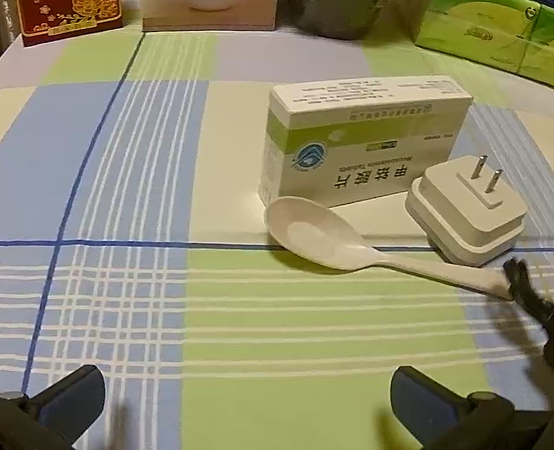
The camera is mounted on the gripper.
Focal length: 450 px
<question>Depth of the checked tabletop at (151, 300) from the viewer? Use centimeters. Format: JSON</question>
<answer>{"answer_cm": 19.9}</answer>
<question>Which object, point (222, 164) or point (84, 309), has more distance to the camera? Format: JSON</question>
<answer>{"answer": "point (222, 164)"}</answer>
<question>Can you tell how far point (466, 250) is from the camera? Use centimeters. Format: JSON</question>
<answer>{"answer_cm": 22.6}</answer>
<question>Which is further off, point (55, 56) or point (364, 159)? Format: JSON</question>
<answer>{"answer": "point (55, 56)"}</answer>
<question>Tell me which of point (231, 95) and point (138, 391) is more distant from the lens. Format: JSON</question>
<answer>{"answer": "point (231, 95)"}</answer>
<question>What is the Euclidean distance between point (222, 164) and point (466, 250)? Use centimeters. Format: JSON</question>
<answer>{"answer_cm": 15.1}</answer>
